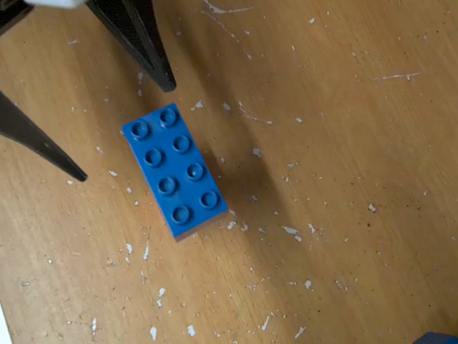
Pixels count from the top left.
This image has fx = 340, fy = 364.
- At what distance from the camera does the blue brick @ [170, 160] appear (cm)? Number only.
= 17.9
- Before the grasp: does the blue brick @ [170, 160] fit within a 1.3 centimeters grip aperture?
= no
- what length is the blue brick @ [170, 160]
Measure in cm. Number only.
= 6.2
